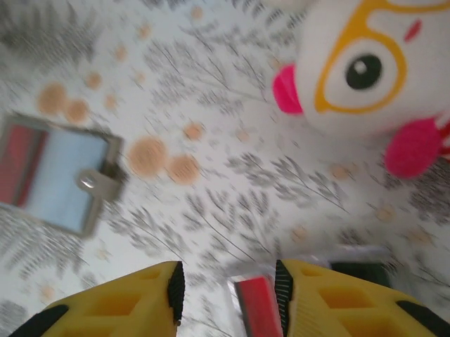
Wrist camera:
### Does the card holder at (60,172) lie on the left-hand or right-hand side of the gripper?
left

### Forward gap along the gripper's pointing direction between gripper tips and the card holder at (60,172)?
7.3 inches

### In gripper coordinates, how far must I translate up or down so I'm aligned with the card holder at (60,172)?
2.0 inches down

